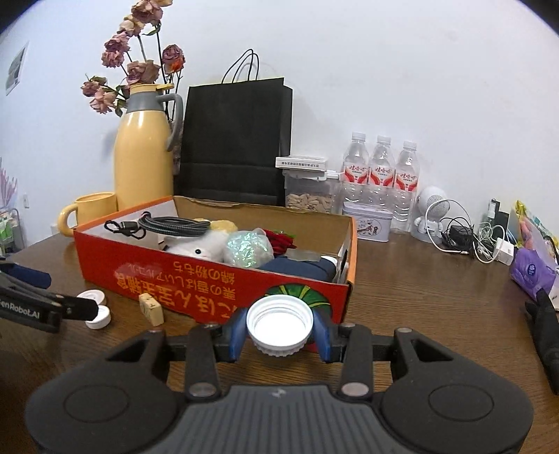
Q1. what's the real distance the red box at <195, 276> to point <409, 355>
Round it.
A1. 18 cm

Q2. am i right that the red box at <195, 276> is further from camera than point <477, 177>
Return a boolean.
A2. False

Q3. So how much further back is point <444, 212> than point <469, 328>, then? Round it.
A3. 29 cm

